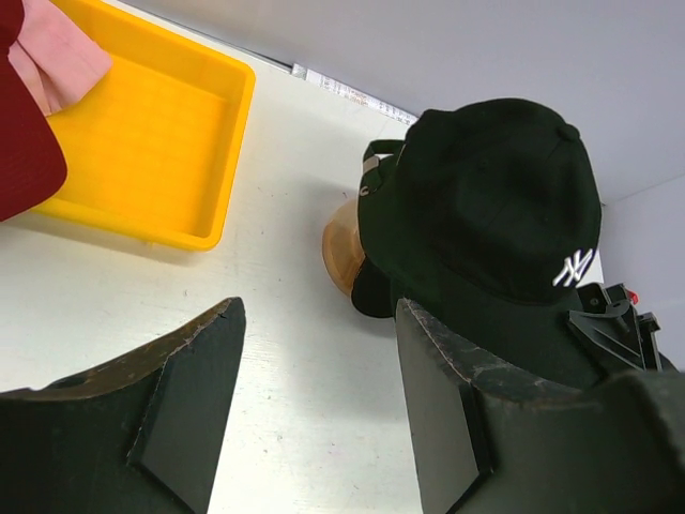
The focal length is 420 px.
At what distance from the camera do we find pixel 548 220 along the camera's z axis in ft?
1.06

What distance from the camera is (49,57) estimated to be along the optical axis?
0.41m

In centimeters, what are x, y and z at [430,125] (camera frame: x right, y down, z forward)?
(8.7, -12.2, 37.8)

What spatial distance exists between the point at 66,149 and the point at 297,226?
0.27 meters

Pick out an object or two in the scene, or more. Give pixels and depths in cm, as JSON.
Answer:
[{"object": "pink cap", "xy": [59, 54], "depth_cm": 41.8}, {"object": "black cap", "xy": [498, 193], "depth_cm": 33.6}, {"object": "green cap", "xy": [503, 332], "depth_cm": 34.4}, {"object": "stand", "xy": [340, 246], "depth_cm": 55.0}]

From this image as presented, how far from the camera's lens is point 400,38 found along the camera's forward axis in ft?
1.92

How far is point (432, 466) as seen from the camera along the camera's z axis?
9.4 cm

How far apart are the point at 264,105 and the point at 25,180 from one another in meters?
0.32

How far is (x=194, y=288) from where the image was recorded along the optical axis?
18.55 inches

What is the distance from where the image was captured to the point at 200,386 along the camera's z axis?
0.10 meters

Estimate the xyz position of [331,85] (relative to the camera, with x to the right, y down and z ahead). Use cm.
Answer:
(-0.5, -27.6, 65.8)

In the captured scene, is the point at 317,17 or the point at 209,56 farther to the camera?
the point at 317,17

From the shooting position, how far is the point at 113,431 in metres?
0.06

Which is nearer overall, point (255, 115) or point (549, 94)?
point (255, 115)

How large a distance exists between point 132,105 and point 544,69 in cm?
56.4

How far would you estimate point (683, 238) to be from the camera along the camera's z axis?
775 millimetres

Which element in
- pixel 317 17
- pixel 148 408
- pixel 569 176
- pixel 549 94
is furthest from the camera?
pixel 549 94

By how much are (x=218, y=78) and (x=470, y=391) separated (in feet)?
1.78
